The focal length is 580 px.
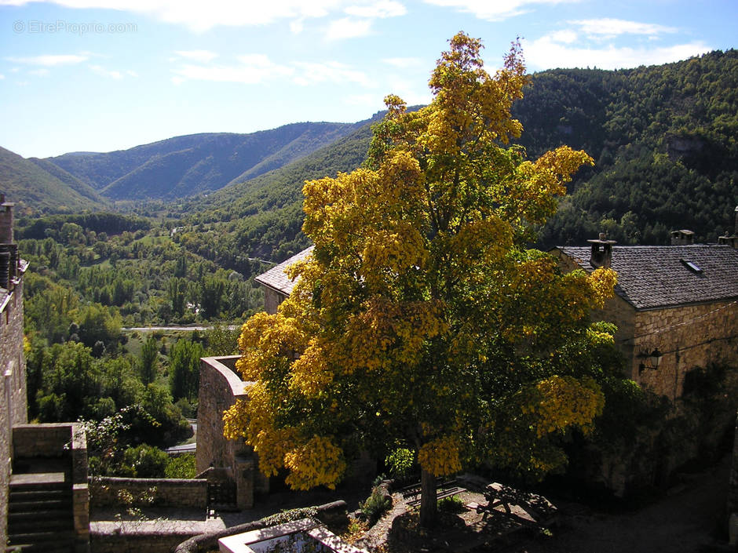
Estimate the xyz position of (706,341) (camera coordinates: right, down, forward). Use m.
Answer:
(9.13, 1.76, 15.68)

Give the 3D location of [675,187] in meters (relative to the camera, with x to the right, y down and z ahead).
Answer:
(21.37, -6.24, 40.38)

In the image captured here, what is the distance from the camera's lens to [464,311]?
10047 mm

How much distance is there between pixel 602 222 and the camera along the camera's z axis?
40.0m

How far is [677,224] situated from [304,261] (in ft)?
111

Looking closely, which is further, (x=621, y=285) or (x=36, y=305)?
(x=36, y=305)

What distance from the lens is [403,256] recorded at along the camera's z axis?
8.80m

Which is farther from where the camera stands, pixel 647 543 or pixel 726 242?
pixel 726 242

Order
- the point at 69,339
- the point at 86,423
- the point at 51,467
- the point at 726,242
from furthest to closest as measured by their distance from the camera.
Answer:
the point at 69,339 > the point at 726,242 > the point at 86,423 > the point at 51,467

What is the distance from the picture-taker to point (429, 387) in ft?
30.1

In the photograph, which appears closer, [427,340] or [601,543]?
[427,340]

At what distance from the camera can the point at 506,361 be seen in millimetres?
10531

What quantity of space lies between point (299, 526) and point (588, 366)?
19.2ft

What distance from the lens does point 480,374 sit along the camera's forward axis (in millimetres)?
10484

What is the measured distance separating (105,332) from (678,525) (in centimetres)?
8004

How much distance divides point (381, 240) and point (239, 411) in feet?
13.6

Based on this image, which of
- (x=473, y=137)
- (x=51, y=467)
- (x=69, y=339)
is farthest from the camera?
(x=69, y=339)

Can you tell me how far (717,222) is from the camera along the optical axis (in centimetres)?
3600

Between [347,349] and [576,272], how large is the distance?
169 inches

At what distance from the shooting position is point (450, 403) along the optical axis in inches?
358

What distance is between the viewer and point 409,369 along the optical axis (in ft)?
29.8

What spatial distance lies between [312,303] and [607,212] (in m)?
37.6

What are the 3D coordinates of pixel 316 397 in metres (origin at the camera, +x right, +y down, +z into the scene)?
(-0.87, 1.98, 9.48)
